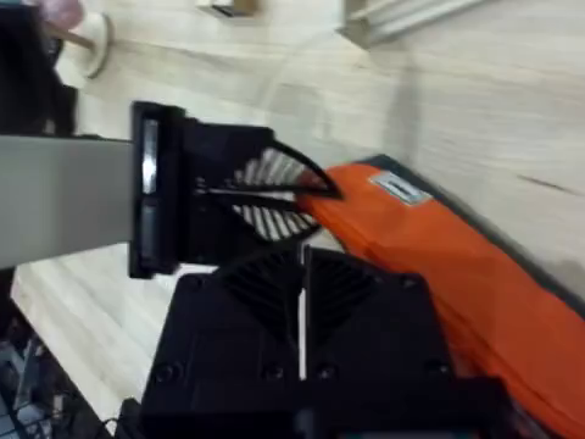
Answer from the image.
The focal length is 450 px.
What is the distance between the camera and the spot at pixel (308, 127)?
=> Approximately 16.2 in.
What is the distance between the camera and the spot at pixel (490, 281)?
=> Approximately 9.4 in.
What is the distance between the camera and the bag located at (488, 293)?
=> Approximately 9.1 in.
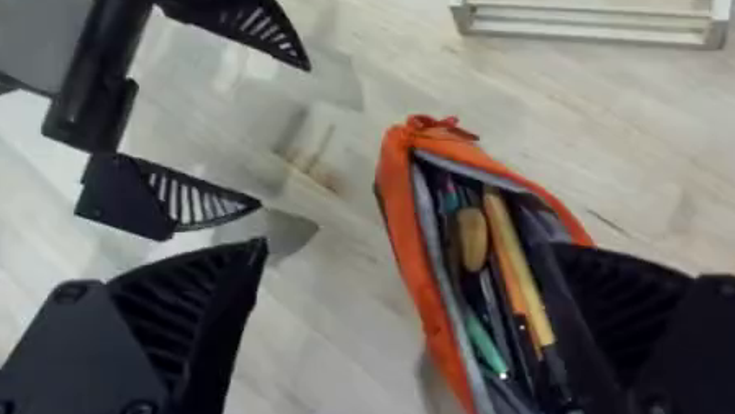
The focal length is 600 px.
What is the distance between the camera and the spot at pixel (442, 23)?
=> Approximately 18.8 in.
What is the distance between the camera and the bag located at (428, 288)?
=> Approximately 14.0 in.
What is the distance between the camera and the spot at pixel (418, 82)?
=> Approximately 18.5 in.
